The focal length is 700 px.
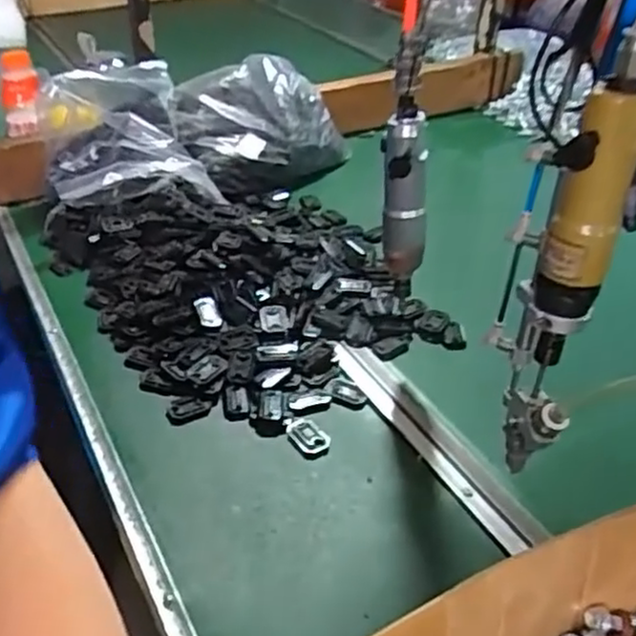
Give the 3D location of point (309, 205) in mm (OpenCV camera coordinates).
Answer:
(-12, -162, 1027)

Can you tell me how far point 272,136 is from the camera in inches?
41.75

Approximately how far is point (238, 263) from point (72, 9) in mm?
1614

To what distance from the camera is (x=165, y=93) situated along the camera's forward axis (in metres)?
1.021

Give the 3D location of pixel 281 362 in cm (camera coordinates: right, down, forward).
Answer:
(-3.8, 4.6, 72.3)

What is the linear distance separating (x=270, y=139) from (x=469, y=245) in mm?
366

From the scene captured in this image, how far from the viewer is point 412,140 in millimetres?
619

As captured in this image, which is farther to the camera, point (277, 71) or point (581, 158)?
point (277, 71)

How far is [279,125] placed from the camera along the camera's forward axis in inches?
41.59

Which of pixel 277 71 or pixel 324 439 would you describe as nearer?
pixel 324 439

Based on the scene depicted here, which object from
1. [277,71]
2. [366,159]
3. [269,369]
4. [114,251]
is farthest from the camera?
[366,159]

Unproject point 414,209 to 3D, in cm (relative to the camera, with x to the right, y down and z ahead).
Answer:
(8.7, -9.7, 64.5)

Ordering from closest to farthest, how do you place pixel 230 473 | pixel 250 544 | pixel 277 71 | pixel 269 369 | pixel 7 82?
pixel 250 544 < pixel 230 473 < pixel 269 369 < pixel 7 82 < pixel 277 71

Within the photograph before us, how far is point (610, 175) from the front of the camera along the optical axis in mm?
421

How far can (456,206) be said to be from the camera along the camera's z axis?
45.49 inches

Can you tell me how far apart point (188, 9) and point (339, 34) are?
0.503m

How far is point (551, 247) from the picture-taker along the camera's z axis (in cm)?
45.0

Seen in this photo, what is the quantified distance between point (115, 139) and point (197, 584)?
2.216 feet

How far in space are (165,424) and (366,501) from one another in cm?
21.0

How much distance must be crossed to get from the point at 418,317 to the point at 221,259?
0.787 feet

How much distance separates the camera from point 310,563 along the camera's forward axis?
0.553m

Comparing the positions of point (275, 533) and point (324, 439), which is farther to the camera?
point (324, 439)

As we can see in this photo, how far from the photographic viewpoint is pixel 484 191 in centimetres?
113.1
